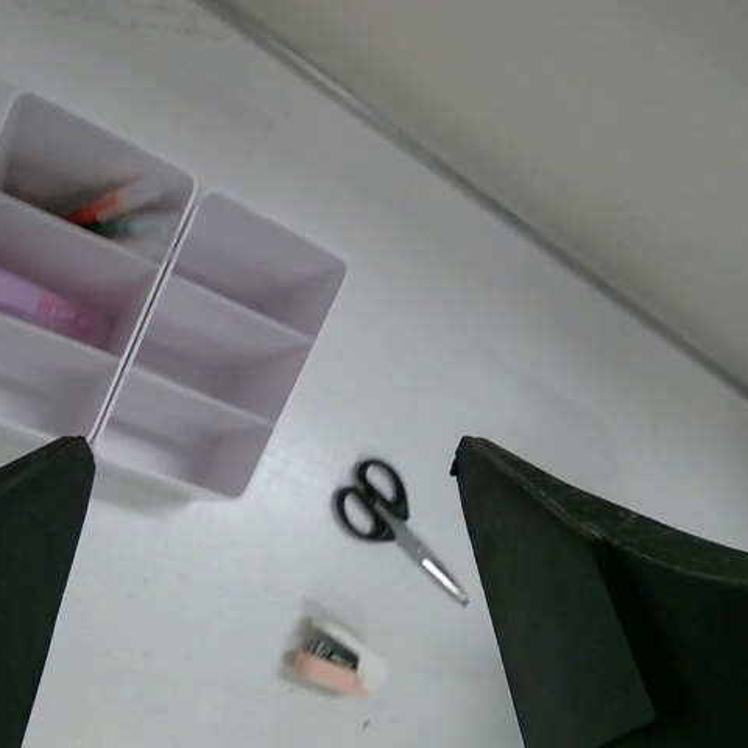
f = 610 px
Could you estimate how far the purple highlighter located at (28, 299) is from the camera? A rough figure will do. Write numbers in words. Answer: thirty-three centimetres
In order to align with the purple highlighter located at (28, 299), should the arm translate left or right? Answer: left
